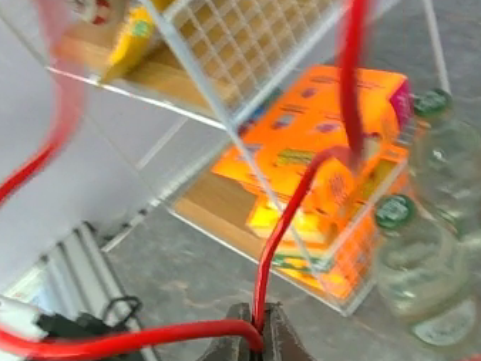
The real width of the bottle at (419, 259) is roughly 6.3 cm.
